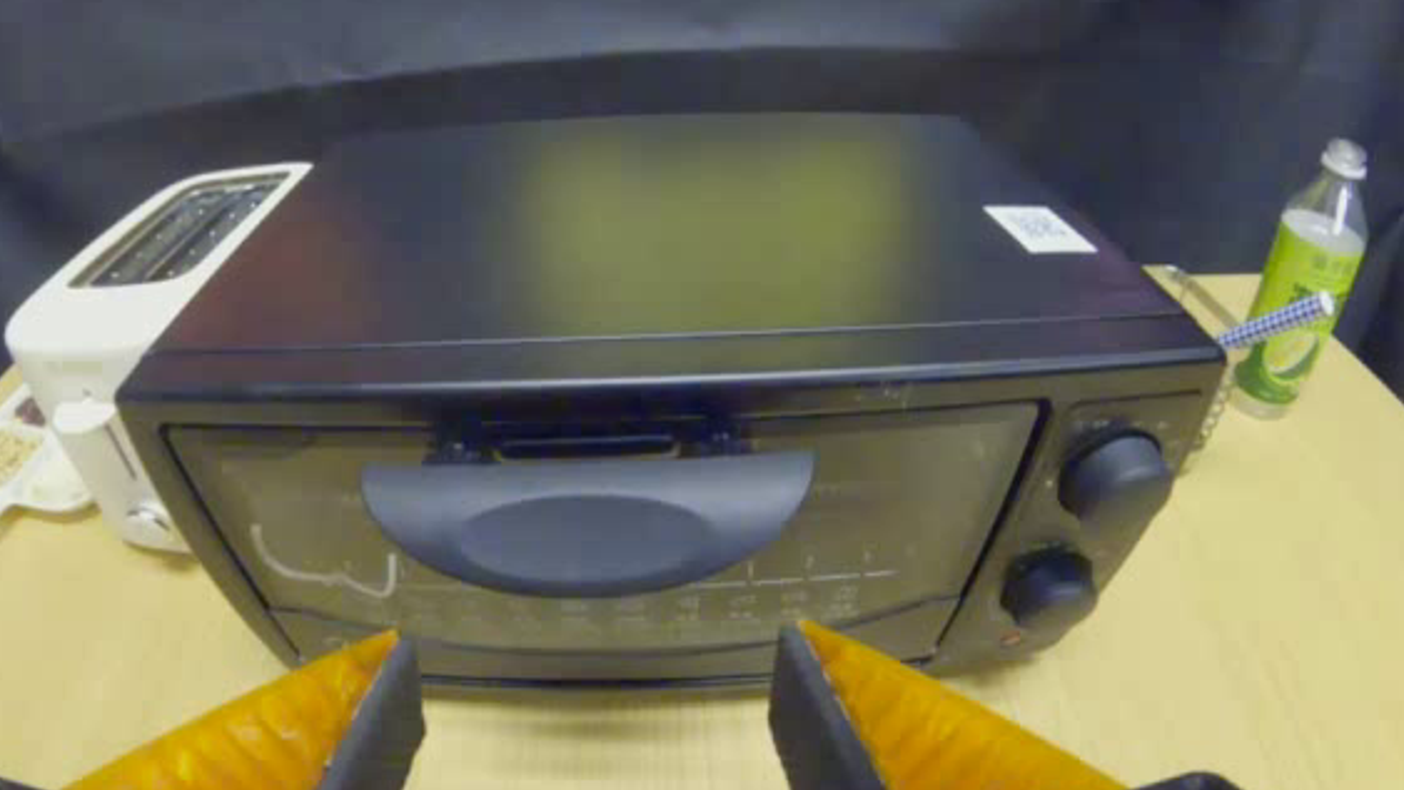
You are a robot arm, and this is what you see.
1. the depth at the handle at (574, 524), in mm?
About 183 millimeters.
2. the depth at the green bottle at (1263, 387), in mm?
About 388 millimeters.
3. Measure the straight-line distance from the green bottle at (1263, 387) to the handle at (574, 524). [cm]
About 46.6 centimeters.
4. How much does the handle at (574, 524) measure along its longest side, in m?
About 0.094 meters.
